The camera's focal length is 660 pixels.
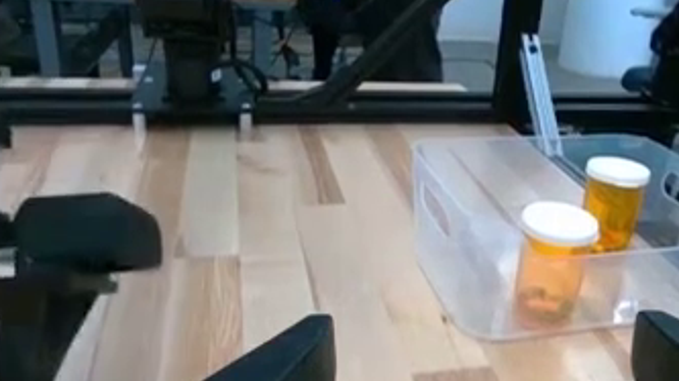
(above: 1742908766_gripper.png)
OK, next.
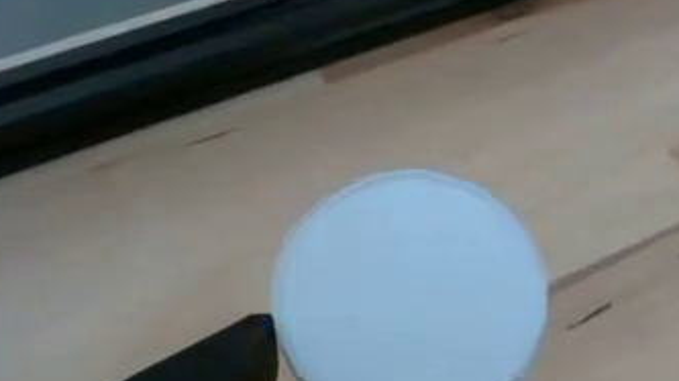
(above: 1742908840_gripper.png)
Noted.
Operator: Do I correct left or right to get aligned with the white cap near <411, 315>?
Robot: left
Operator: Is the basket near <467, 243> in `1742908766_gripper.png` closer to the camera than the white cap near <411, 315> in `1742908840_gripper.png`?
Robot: no
